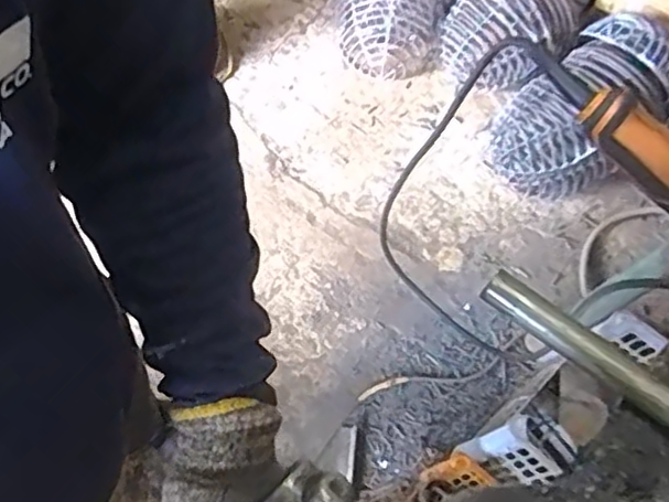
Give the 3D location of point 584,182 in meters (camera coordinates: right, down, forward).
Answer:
(0.512, -0.139, 1.592)

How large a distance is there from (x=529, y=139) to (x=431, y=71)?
29.2cm

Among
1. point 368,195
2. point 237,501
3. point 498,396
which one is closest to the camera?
point 237,501

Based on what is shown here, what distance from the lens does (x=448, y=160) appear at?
1601 millimetres

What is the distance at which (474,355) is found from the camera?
1.41m

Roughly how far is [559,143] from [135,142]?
4.186 ft

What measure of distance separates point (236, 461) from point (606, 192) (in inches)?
55.23

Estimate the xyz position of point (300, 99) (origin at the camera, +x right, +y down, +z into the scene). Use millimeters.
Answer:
(-88, -347, 1649)

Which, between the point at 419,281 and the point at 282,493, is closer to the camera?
the point at 282,493

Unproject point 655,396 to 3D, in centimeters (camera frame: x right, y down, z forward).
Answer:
(18.7, 8.8, 44.9)

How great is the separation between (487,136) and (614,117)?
1.16 metres

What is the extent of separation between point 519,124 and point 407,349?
53.6cm

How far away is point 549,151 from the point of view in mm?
1513

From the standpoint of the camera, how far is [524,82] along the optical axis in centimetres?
161.3

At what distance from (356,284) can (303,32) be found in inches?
26.14

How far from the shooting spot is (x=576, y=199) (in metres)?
1.64

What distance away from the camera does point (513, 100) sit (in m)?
1.58

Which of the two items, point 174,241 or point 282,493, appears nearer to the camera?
point 282,493

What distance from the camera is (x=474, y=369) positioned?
1404 millimetres

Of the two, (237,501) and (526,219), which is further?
(526,219)

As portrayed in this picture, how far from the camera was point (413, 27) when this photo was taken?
164.0cm

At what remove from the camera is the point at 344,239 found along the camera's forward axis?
149.1 cm

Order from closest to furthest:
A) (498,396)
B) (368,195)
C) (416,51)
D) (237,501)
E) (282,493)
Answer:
(282,493) < (237,501) < (498,396) < (368,195) < (416,51)
